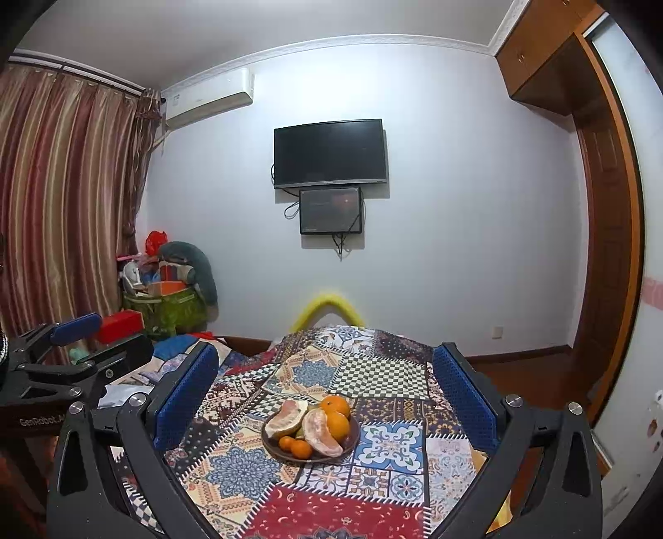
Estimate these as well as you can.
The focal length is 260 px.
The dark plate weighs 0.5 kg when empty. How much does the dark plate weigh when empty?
The dark plate weighs 0.5 kg when empty.
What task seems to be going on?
Picking up or arranging fruit
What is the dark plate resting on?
A patchwork-patterned cloth
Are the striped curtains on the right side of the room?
No, the striped curtains are on the left side.
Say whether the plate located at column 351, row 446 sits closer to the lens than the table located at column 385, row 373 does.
Yes
